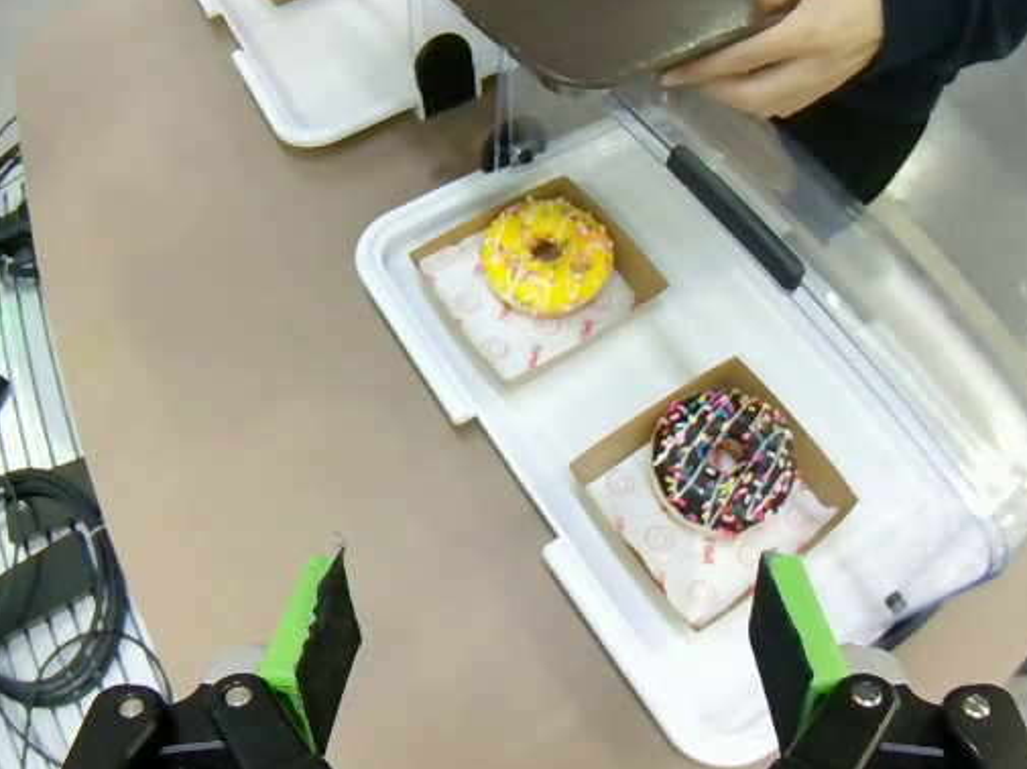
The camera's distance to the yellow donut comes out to 52.5 cm.
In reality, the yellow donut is 9.4 cm wide.
